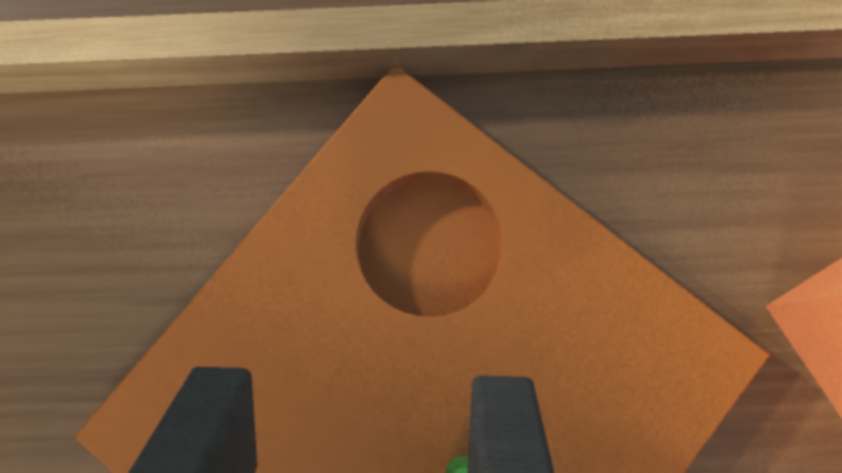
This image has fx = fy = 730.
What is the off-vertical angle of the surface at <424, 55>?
0°
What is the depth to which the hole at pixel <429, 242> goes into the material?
9 millimeters
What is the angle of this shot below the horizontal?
81°
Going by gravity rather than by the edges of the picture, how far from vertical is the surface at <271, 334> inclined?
90°
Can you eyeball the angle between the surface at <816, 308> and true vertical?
0°
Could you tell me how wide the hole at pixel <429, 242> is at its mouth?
36 millimeters
